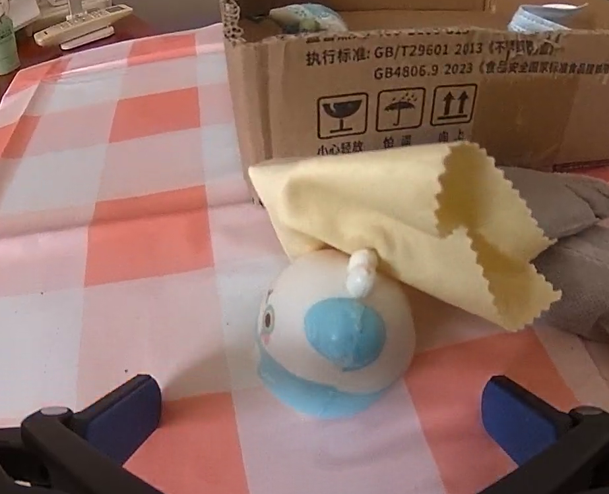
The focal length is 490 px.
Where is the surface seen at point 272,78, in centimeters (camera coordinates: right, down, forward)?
(-1.2, -6.2, 17.2)

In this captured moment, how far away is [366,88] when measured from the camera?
0.597 ft

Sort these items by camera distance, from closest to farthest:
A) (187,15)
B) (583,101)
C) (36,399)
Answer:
(36,399) → (583,101) → (187,15)

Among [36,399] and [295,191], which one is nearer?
[295,191]

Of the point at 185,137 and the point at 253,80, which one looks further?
the point at 185,137

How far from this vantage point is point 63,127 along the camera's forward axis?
281 millimetres

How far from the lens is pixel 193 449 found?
5.51 inches

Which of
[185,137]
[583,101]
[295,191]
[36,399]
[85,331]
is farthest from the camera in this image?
[185,137]

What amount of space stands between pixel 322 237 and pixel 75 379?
10.4cm

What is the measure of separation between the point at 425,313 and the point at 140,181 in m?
0.15

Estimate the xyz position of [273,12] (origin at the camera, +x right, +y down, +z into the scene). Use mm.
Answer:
(-19, -140, 270)

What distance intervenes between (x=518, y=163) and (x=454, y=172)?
0.14 meters

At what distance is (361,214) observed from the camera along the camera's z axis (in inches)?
4.53

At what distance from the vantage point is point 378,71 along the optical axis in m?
0.18

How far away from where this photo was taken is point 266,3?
375mm

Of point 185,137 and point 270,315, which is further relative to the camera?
point 185,137

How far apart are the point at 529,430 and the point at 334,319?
5.5 centimetres

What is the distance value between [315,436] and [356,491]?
0.02m

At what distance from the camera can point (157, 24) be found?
0.88m

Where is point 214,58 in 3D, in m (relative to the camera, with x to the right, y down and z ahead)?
(-0.068, -0.142, 0.348)

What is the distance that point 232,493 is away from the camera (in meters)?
0.13

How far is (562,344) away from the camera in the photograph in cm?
16.1

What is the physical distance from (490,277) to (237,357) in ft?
0.29
